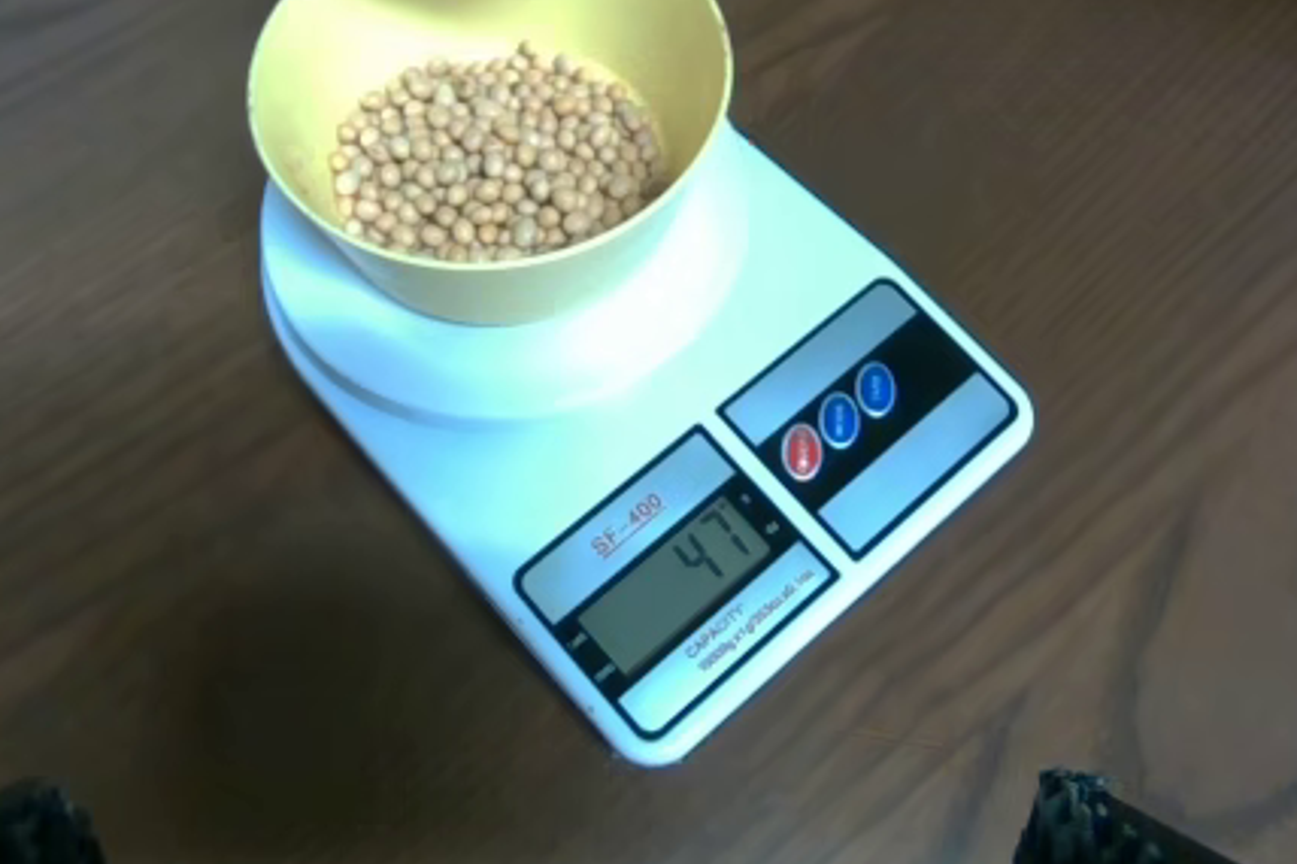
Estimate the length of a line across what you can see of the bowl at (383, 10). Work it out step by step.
Physical size ≈ 11.2 cm
Edges: (256, 137), (713, 137)
Size in pixels = 713 − 256 = 457 px
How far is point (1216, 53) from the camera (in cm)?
34.0
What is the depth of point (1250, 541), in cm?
27.2
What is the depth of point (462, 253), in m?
0.26
